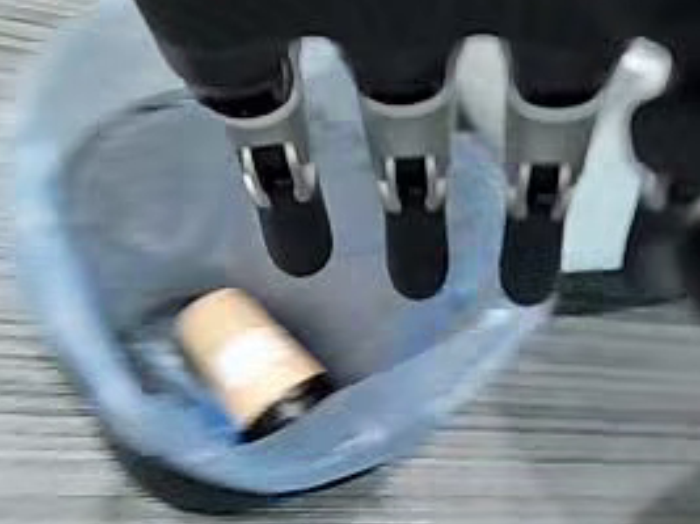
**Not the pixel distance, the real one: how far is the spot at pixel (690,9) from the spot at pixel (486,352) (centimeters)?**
Around 32.0 cm.

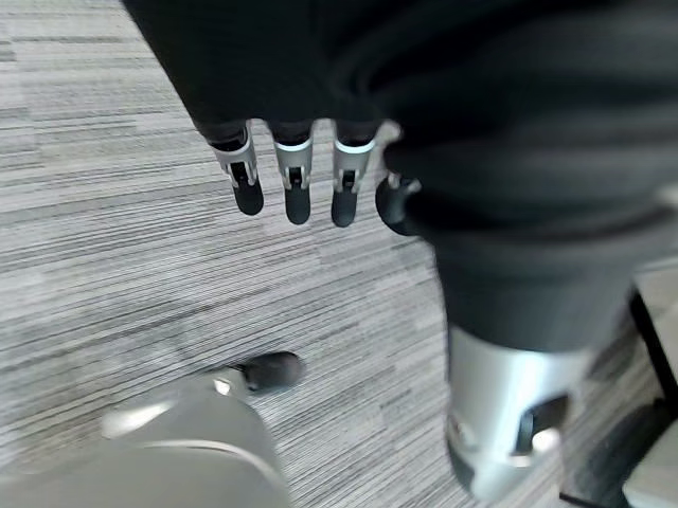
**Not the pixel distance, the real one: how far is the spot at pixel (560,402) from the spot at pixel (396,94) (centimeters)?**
Around 7.5 cm.

